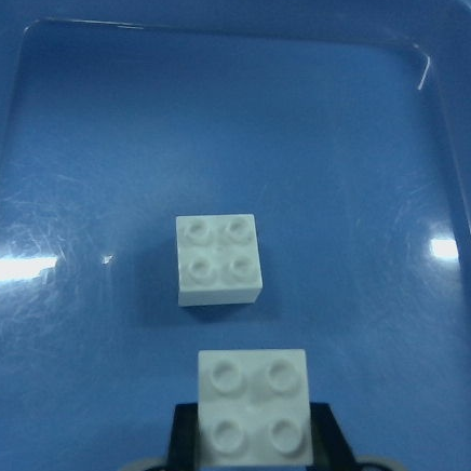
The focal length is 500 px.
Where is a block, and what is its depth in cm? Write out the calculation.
Location: (254, 415)
Endpoints: (254, 350), (256, 465)
Span in the image = √((256 − 254)² + (465 − 350)²) = 115 px
Actual span ≈ 3.1 cm
Depth = focal length × actual span ÷ span in the image = 500 × 3.1 ÷ 115 = 13.5 cm
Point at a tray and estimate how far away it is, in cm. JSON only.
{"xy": [367, 123], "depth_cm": 25.3}
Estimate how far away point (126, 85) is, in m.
0.249
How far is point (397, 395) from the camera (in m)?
0.201
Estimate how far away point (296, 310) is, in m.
0.210
